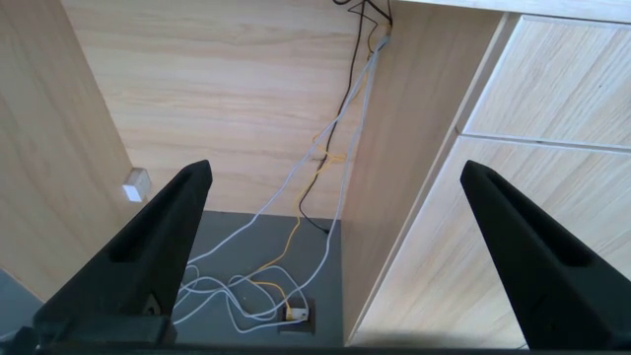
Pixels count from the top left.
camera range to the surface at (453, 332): 32 inches
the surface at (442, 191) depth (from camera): 17 inches
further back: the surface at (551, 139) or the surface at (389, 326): the surface at (389, 326)
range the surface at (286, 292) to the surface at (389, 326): 16 inches
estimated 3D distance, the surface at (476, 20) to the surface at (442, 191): 8 inches
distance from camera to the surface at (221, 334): 41 inches
